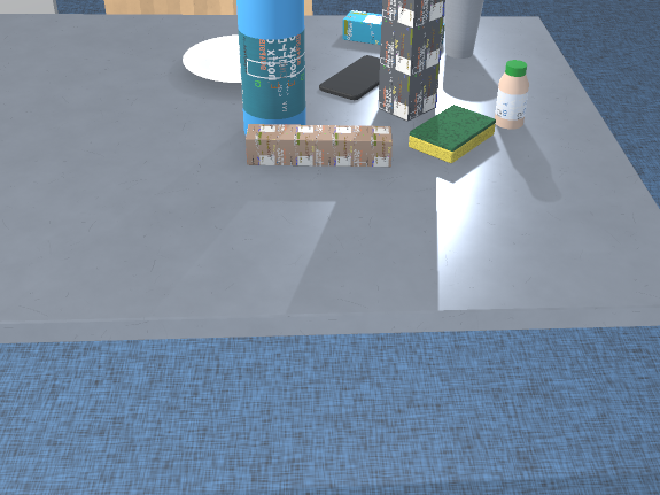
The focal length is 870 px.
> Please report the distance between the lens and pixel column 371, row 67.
1.42 meters
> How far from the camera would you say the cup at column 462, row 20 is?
1.43 meters
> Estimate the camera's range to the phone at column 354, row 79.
1.38 meters
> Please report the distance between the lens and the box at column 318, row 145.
1.15 meters
